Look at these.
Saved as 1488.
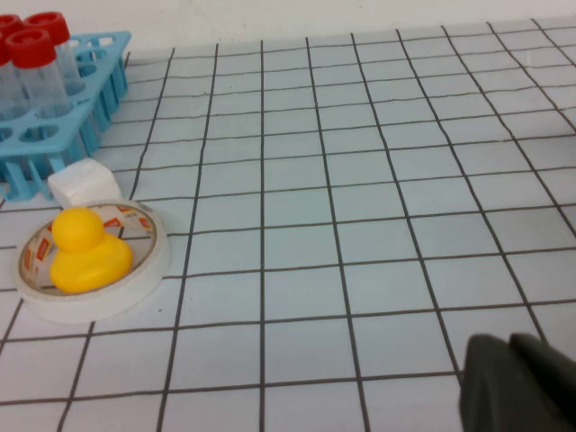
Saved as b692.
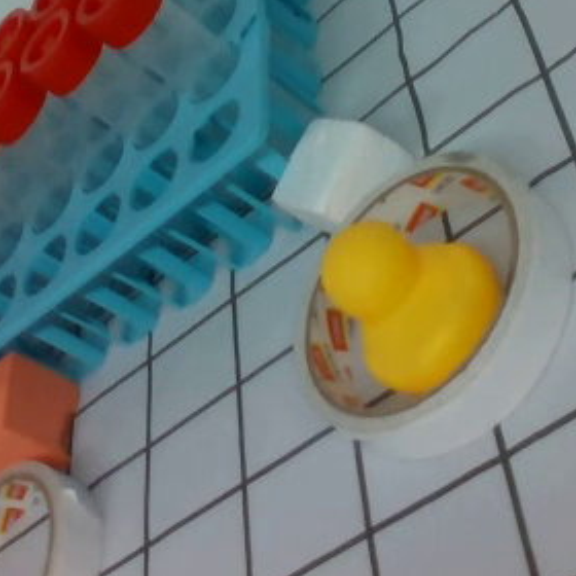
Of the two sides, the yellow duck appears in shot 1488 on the left.
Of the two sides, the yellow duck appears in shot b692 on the right.
